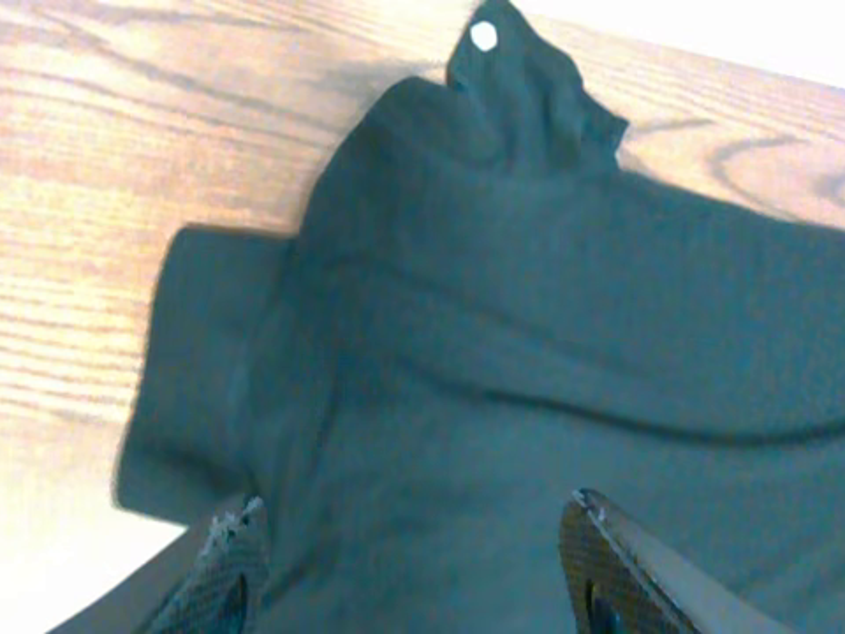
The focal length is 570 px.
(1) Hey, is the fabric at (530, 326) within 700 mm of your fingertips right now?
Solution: Yep
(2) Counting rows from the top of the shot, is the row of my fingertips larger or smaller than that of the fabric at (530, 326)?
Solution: Larger
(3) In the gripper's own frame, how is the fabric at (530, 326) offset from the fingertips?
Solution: 77 mm right, 102 mm down, 270 mm forward
